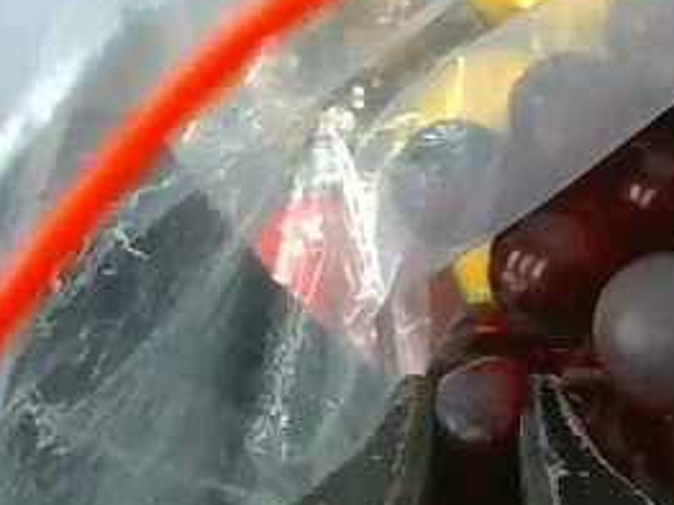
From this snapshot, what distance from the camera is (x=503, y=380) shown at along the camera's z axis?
12.8 cm

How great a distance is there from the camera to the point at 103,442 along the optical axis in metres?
0.19

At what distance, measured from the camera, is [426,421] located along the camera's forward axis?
122 millimetres

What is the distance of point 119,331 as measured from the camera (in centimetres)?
18.5

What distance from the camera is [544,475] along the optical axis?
101 mm

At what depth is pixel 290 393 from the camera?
0.19 metres

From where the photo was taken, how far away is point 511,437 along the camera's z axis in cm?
12.2

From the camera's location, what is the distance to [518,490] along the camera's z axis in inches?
4.78

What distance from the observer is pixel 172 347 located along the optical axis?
7.37 inches
